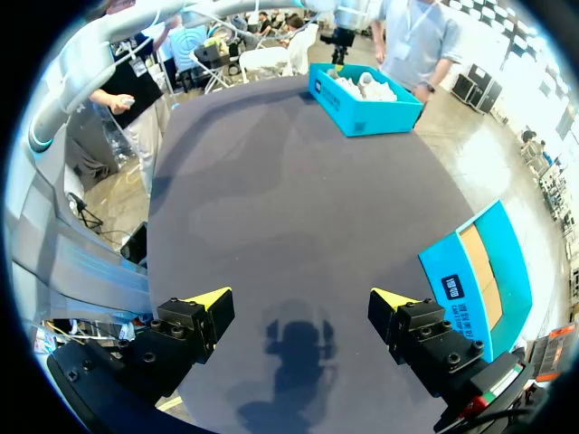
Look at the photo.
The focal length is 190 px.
Query: Need depth of point (x=404, y=123) from the camera. Measure in cm.
Result: That's 55.0 centimetres.
Query: Along the viewing direction, how far away is point (x=152, y=289) in cm?
Result: I'd say 33.1 centimetres.
Query: What's the depth of point (x=203, y=364) in this frame in cm?
Result: Estimated at 27.0 centimetres.
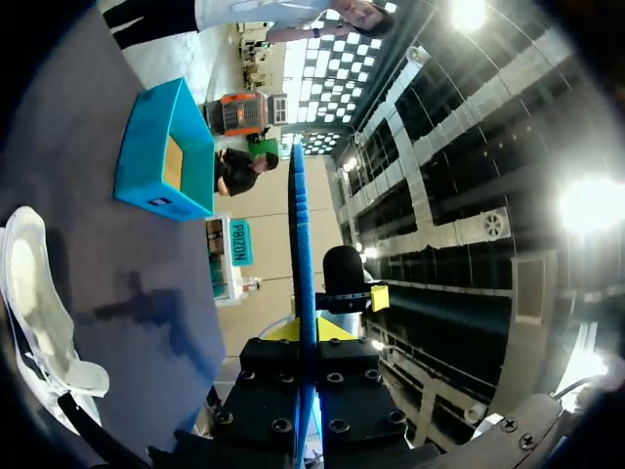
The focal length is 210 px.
Query: Need depth of point (x=320, y=77) from the camera. Measure in cm.
Result: That's 570.3 centimetres.
Query: Along the viewing direction, how far away is point (x=169, y=202) in cm?
Result: I'd say 40.8 centimetres.
Query: What's the depth of point (x=474, y=165) in this frame in cm?
Result: Estimated at 362.5 centimetres.
